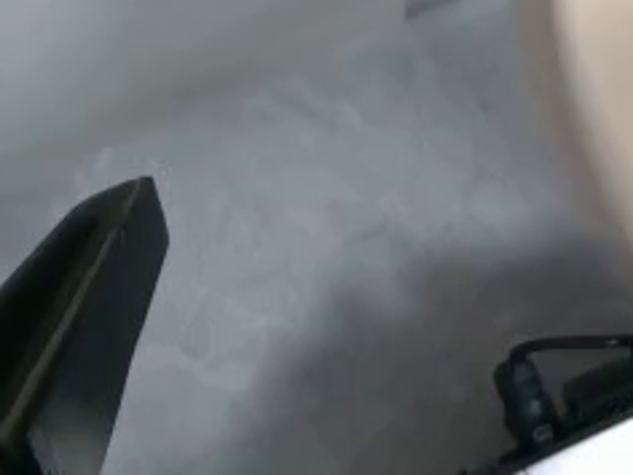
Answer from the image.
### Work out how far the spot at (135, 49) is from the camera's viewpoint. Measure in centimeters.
46.0 centimeters

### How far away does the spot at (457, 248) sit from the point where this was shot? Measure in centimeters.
67.2 centimeters

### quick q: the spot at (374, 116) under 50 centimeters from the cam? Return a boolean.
false

